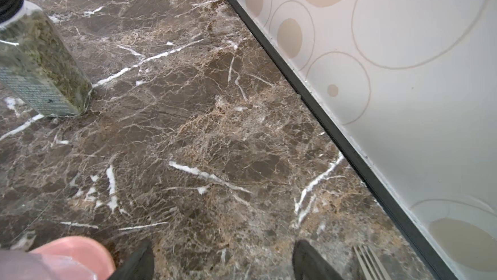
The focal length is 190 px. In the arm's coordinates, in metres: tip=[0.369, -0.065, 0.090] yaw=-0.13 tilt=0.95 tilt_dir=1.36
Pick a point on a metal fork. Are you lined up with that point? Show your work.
Metal fork: at (376, 278)
Spot straight below the gripper: (212, 251)
Offset right in the image: about 0.140 m
Offset up in the image: about -0.021 m
Image right, in the arm's axes = (cos(yaw), sin(yaw)) = (cos(-0.13), sin(-0.13)) = (0.992, -0.130)
Image up, in the arm's axes = (-sin(yaw), cos(yaw)) = (0.130, 0.992)
Move = offset right * image right + offset up * image up = 0.140 * (0.992, -0.130) + (-0.021) * (0.130, 0.992) = (0.136, -0.039) m
New position = tip + move = (0.369, -0.065) + (0.136, -0.039) = (0.505, -0.104) m
Distance to move = sqrt(0.136^2 + (-0.039)^2) = 0.141 m
Lined up (within 0.02 m)? 0.141 >= 0.02, so no
